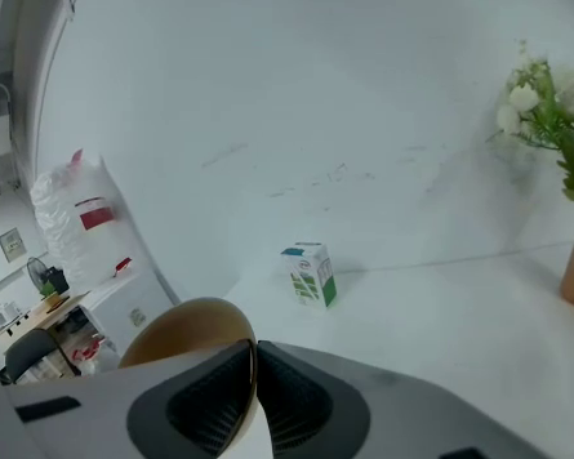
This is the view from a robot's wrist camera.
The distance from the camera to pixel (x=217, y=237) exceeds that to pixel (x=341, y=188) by 13.9 cm.
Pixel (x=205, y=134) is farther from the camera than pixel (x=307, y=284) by 7.0 cm.
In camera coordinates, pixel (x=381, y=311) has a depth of 27.5 cm.
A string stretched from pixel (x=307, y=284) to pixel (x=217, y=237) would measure 28.3 cm.
